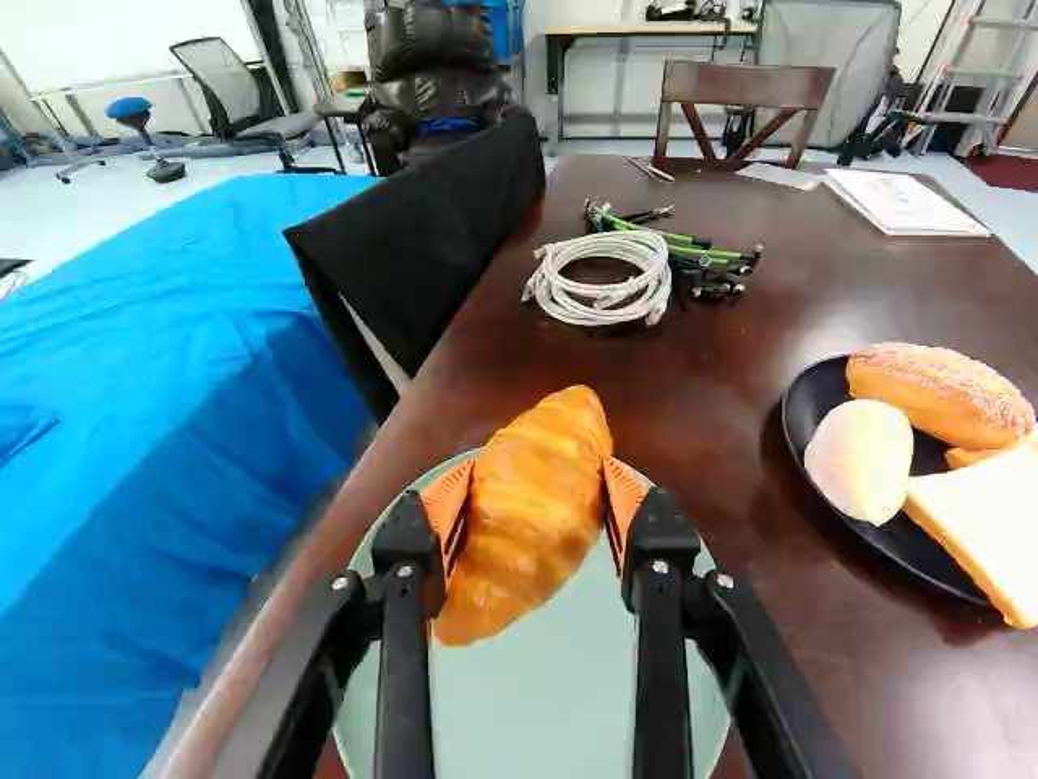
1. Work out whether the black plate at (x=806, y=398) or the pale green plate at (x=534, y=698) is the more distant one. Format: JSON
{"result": "black plate"}
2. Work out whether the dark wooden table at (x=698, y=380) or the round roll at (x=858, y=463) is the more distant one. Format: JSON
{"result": "dark wooden table"}
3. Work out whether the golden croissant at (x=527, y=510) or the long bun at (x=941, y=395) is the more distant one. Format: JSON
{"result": "long bun"}
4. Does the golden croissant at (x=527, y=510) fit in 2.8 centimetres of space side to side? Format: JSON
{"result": false}
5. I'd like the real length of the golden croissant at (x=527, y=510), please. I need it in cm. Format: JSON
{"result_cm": 10.9}
